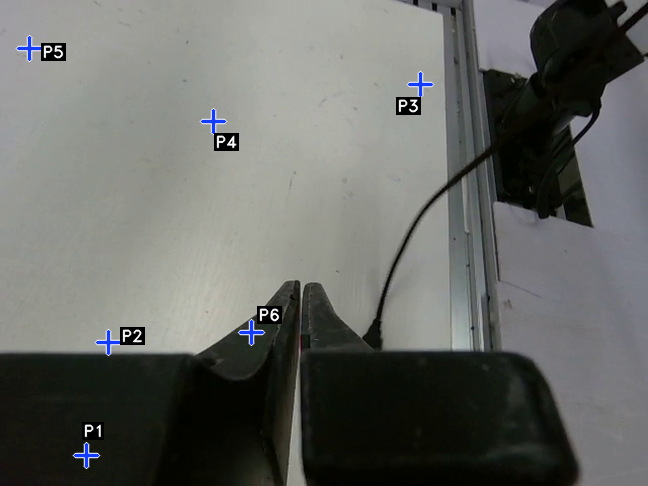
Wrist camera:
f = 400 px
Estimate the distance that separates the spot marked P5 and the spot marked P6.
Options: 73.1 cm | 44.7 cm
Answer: 44.7 cm
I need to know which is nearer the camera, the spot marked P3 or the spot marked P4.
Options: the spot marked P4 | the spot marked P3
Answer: the spot marked P4
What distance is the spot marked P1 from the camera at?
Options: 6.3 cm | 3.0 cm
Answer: 3.0 cm
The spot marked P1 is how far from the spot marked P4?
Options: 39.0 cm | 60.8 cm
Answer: 39.0 cm
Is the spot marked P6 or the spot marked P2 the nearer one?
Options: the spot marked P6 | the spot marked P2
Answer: the spot marked P6
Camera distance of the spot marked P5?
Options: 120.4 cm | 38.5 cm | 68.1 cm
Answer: 38.5 cm
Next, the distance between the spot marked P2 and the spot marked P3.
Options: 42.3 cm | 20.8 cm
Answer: 42.3 cm
